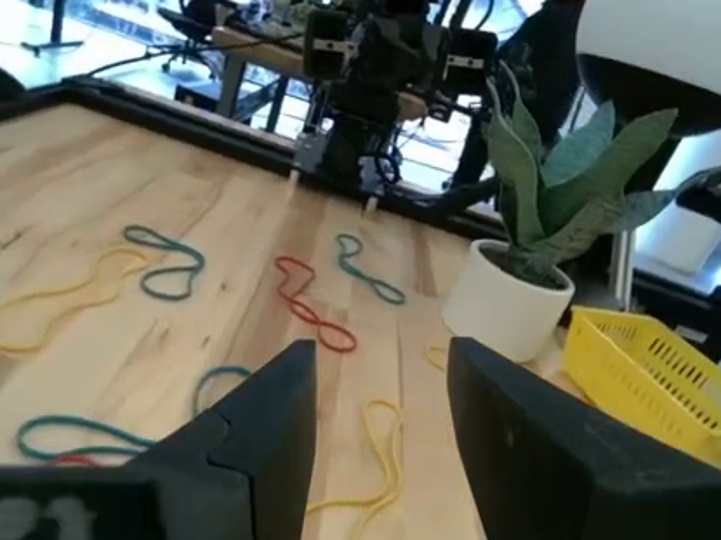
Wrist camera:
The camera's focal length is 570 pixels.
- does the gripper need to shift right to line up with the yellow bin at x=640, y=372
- yes
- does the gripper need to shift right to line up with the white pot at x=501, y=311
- yes
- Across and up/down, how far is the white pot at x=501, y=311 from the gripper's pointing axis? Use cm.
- right: 12.7 cm, down: 14.2 cm
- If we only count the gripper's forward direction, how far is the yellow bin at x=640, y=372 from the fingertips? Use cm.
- around 27.4 cm
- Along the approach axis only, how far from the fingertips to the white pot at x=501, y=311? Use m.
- around 0.337 m
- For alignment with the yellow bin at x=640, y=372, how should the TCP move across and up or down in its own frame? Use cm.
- right: 21.7 cm, down: 16.4 cm
